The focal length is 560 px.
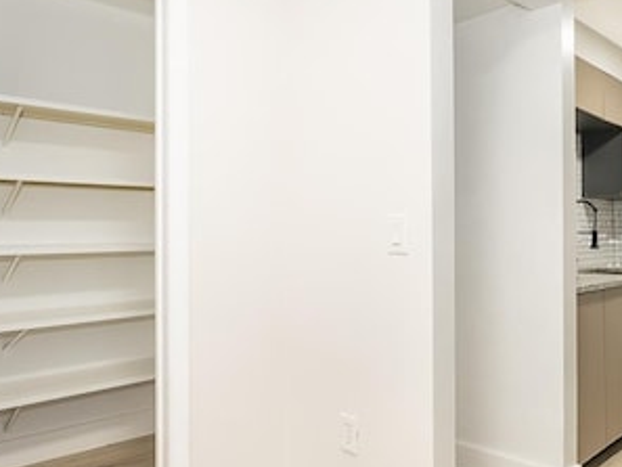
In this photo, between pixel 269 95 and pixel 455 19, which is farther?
pixel 455 19

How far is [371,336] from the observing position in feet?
6.51

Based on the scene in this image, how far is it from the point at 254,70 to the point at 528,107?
125cm

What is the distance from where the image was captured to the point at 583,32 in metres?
3.55

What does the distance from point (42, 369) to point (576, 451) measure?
2.65m

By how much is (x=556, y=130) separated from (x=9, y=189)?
8.59 ft

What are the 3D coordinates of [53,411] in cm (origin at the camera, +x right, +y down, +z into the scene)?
(-138, 95, 300)

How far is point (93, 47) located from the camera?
3.07 meters

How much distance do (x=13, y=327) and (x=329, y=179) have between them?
1.60 metres

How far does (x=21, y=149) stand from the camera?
285cm

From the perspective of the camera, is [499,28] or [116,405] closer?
[499,28]

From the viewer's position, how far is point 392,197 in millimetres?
1904

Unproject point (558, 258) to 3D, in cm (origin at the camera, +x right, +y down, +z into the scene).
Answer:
(106, 10, 242)

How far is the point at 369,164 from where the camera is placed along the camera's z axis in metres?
1.97

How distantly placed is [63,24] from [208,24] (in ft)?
4.51

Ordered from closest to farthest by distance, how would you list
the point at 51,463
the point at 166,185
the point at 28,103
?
the point at 166,185
the point at 28,103
the point at 51,463

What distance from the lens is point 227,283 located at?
211cm

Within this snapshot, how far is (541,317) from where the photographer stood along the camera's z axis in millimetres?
2497

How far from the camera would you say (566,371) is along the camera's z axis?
244cm

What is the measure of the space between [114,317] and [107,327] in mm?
376

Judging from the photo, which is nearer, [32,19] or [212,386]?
[212,386]

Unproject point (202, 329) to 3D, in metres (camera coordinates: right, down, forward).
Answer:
(-0.40, 0.35, 2.03)

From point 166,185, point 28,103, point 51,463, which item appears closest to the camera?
point 166,185
